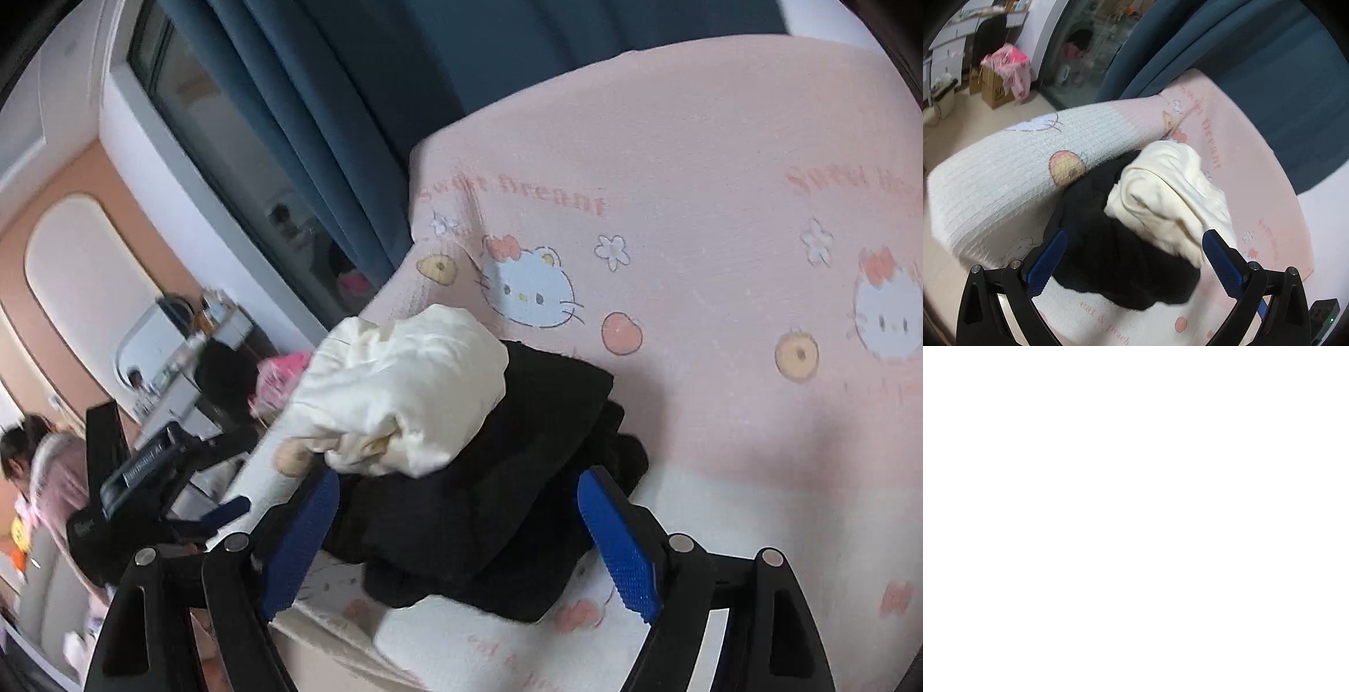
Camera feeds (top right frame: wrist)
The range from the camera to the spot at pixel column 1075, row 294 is 10.9 inches.
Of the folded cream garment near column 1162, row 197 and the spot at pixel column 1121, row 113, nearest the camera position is the folded cream garment near column 1162, row 197.
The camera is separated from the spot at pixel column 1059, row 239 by 3.7 inches.
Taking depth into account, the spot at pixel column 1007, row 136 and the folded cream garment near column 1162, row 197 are 7.5 inches apart.
